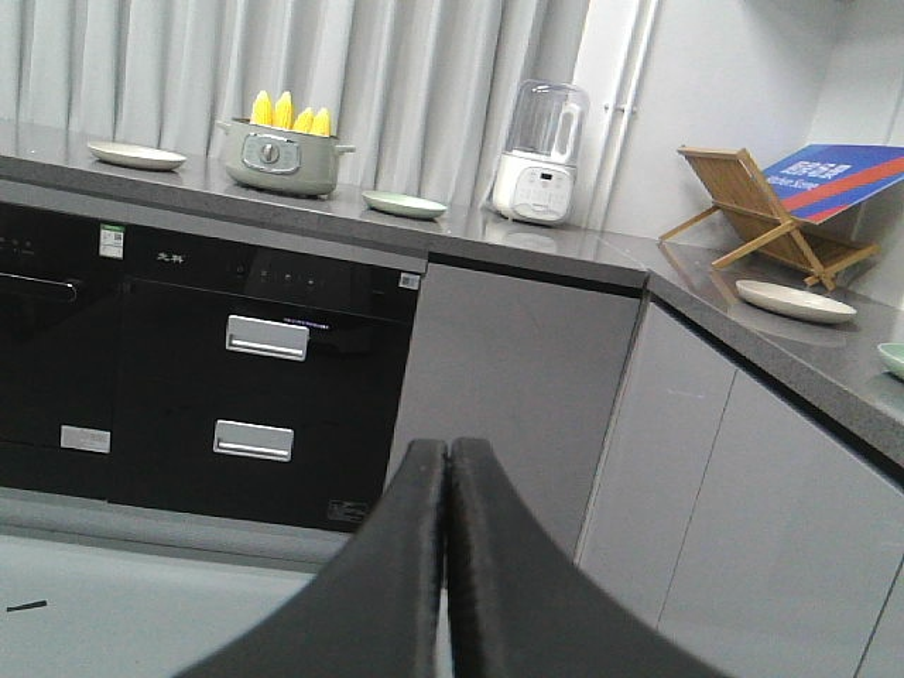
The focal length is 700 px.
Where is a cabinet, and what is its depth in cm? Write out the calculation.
Location: (516, 396)
Edge pixels: (404, 380), (607, 427)
Apparent size = √((607 − 404)² + (427 − 380)²) = 208 px
Physical size ≈ 46.2 cm
Depth = focal length × physical size ÷ apparent size = 700 × 46.2 ÷ 208 = 155.5 cm
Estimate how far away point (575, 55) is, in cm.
197.3
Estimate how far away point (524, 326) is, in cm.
147.2
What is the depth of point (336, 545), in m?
1.612
